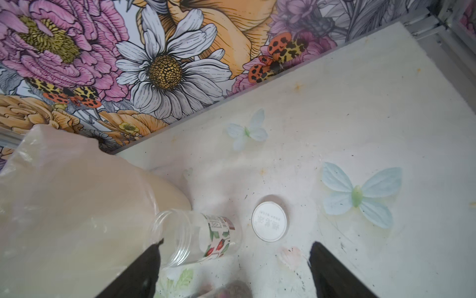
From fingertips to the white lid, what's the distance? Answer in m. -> 0.223
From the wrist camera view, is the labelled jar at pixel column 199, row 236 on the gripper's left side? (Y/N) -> Y
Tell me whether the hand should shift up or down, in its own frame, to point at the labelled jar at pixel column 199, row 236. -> down
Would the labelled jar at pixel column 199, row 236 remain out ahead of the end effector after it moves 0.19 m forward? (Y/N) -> N
